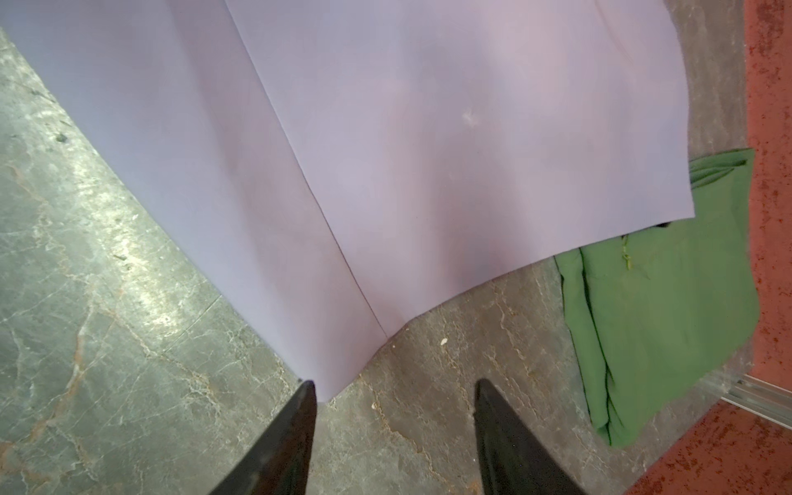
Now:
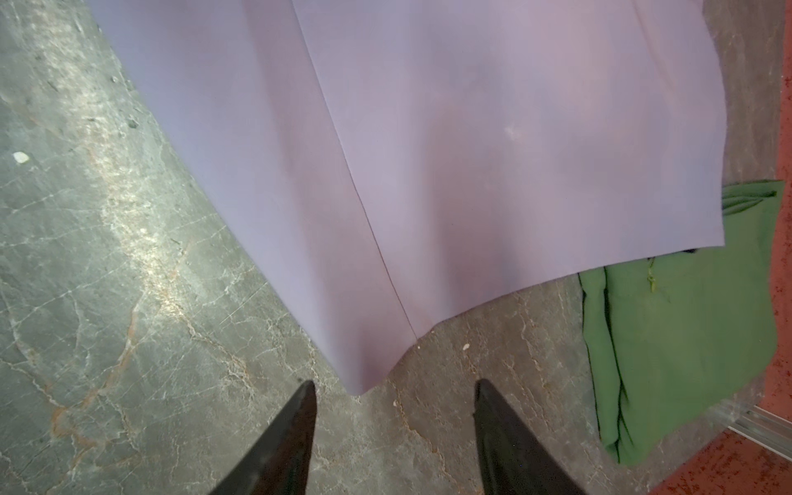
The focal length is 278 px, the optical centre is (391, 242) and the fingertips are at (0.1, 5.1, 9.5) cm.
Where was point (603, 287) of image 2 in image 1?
[580, 269]
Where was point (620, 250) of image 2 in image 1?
[593, 230]
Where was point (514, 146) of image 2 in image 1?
[475, 133]
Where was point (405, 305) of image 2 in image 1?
[373, 304]
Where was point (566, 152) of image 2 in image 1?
[531, 135]
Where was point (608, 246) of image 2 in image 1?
[581, 227]
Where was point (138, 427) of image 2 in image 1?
[95, 456]
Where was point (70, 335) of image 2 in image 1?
[10, 365]
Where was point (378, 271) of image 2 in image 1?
[340, 271]
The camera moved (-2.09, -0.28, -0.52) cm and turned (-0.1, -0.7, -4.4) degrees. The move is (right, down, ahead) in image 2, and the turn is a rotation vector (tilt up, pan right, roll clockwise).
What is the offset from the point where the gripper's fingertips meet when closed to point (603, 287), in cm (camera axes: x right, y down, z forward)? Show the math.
Same point in image 1: (580, 269)
Lens distortion: small
Without the rotation = (580, 269) rotated by (0.1, 0.7, 4.4) degrees = (582, 283)
Disparity in x = 582 - 603 = -21 px
Pixels from centre = 582 - 391 = 191 px
Depth = (focal length · move right - pixels from centre · move ahead) / disparity = (278 · (-2.09) - 191 · (-0.52)) / (-21) = (-581.02 - (-99.32)) / (-21) = -481.7 / (-21) = 22.9 cm
Right of the camera ≈ 17.5 cm
Down from the camera ≈ 3.5 cm
From the fingertips = (right, down, depth) - fingertips = (17.5, 3.5, 22.9) - (0.1, 5.1, 9.5) = (17.4, -1.6, 13.4) cm
Is that point where the fingertips would close? no
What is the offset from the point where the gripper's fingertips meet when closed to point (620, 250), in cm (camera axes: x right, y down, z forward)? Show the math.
Same point in image 1: (593, 230)
Lens distortion: small
Without the rotation = (593, 230) rotated by (0.1, 0.7, 4.4) degrees = (599, 245)
Disparity in x = 599 - 620 = -21 px
Pixels from centre = 599 - 391 = 208 px
Depth = (focal length · move right - pixels from centre · move ahead) / disparity = (278 · (-2.09) - 208 · (-0.52)) / (-21) = (-581.02 - (-108.16)) / (-21) = -472.86 / (-21) = 22.5 cm
Right of the camera = (x - centre x) · depth / focal length = (620 - 391) · 22.5 / 278 = 18.5 cm
Down from the camera = (y - centre y) · depth / focal length = (250 - 242) · 22.5 / 278 = 0.6 cm
From the fingertips = (right, down, depth) - fingertips = (18.5, 0.6, 22.5) - (0.1, 5.1, 9.5) = (18.4, -4.5, 13.0) cm
Is that point where the fingertips would close? no
